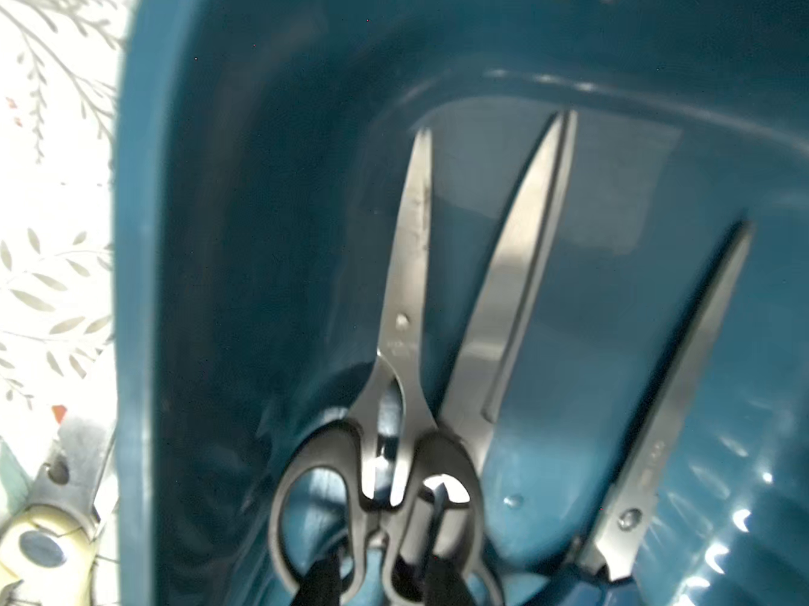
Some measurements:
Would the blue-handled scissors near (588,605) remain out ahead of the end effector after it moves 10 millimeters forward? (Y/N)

Y

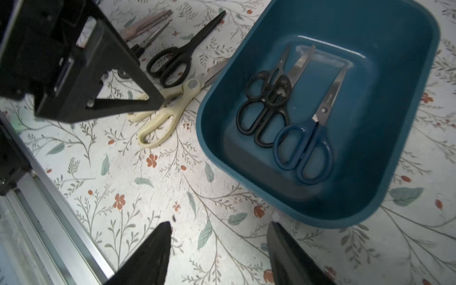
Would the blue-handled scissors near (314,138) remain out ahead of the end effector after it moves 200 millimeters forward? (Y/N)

N

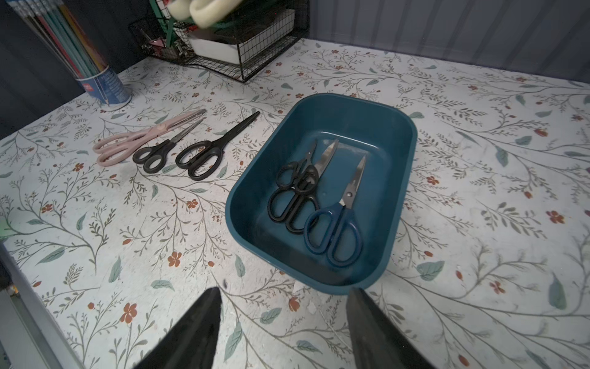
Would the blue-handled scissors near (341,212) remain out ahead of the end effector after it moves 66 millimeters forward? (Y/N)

Y

